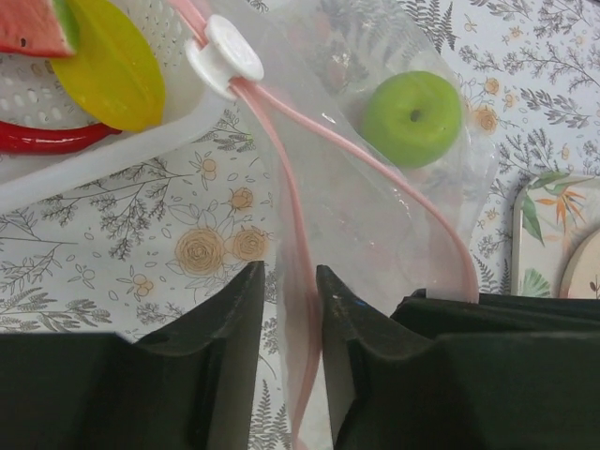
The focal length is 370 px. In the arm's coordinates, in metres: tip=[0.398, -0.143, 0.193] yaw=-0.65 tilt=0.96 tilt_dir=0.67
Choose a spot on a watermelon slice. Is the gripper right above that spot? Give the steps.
Watermelon slice: pixel (40, 28)
Where the gripper would land: (223, 256)
Gap right in the picture ≈ -0.117 m
Gap up in the picture ≈ 0.134 m
Picture right, in the arm's axes = (cos(yaw), sin(yaw)) = (cos(-0.65), sin(-0.65)) = (0.796, -0.605)
Picture up, in the arm's axes = (-sin(yaw), cos(yaw)) = (0.605, 0.796)
Move = gap right × picture right + gap up × picture up = -0.117 × (0.796, -0.605) + 0.134 × (0.605, 0.796) = (-0.012, 0.177) m
Target = tip + move = (0.398, -0.143) + (-0.012, 0.177) = (0.386, 0.034) m
Distance to move = √((-0.012)² + 0.177²) = 0.177 m
Lined up (within 0.02 m)? 0.177 ≥ 0.02, so no
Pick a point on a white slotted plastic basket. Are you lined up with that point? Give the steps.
White slotted plastic basket: pixel (34, 100)
Where the gripper would land: (223, 256)
Gap right in the picture ≈ -0.138 m
Gap up in the picture ≈ 0.112 m
Picture right, in the arm's axes = (cos(yaw), sin(yaw)) = (cos(-0.65), sin(-0.65)) = (0.796, -0.605)
Picture up, in the arm's axes = (-sin(yaw), cos(yaw)) = (0.605, 0.796)
Move = gap right × picture right + gap up × picture up = -0.138 × (0.796, -0.605) + 0.112 × (0.605, 0.796) = (-0.042, 0.173) m
Target = tip + move = (0.398, -0.143) + (-0.042, 0.173) = (0.356, 0.030) m
Distance to move = √((-0.042)² + 0.173²) = 0.178 m
Lined up (within 0.02 m)? 0.178 ≥ 0.02, so no
